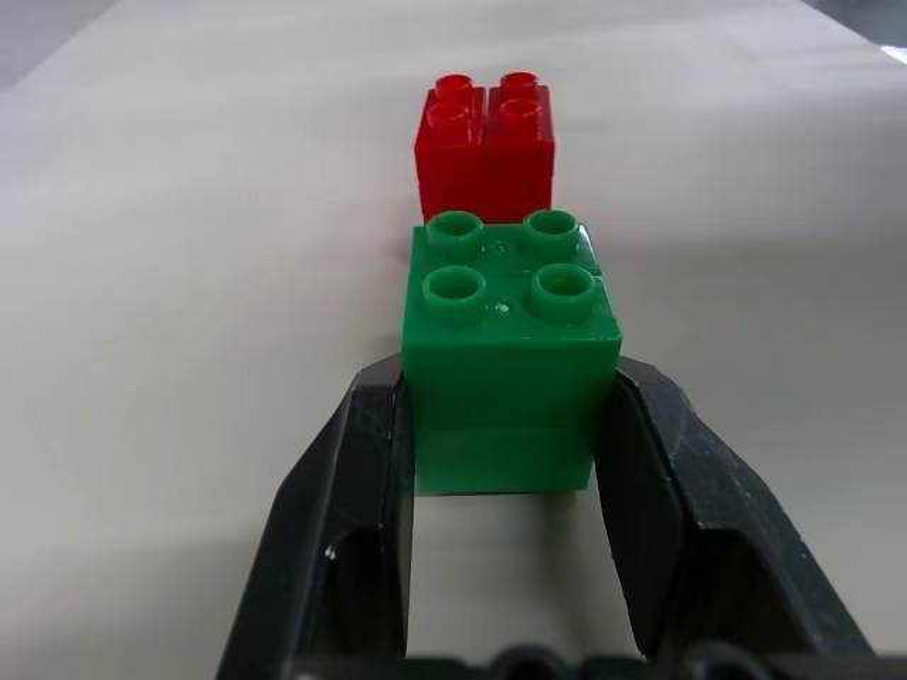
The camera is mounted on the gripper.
Prompt: For my lab report, what is the width of the green cube at pixel x=512, y=336, in mm? Just the number.
Response: 31

Prompt: longest dimension the green cube at pixel x=512, y=336
In mm, please. Just the number.
Response: 47

Prompt: Need depth of the green cube at pixel x=512, y=336 from the camera. In mm, please. Just the number.
Response: 80

